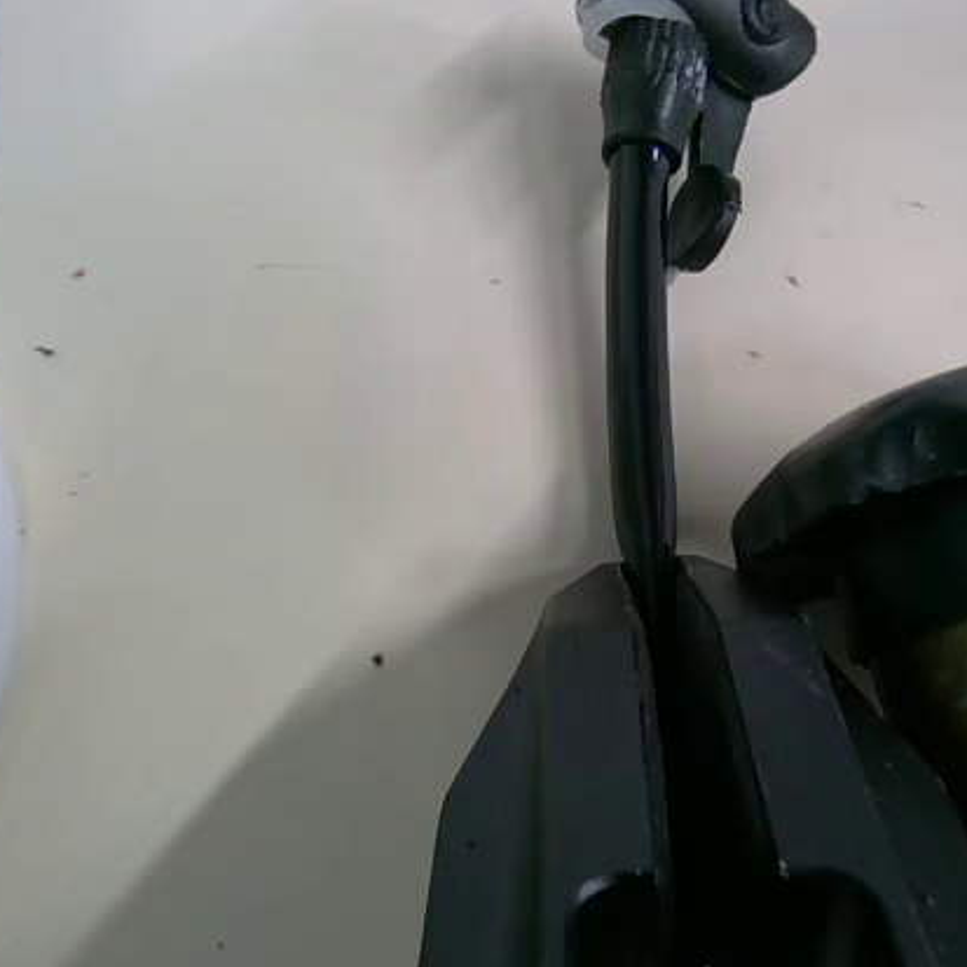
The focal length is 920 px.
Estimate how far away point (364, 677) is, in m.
0.095
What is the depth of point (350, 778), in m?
0.090
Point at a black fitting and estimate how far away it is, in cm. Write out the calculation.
Pixel: (654, 62)
Edge pixels: (602, 88), (703, 95)
Span in the image = sqrt((703 - 602)**2 + (95 - 88)**2) = 101 px
Physical span ~ 1.2 cm
Distance = focal length * physical span / span in the image = 920 * 1.2 / 101 = 10.9 cm
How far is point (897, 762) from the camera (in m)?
0.065
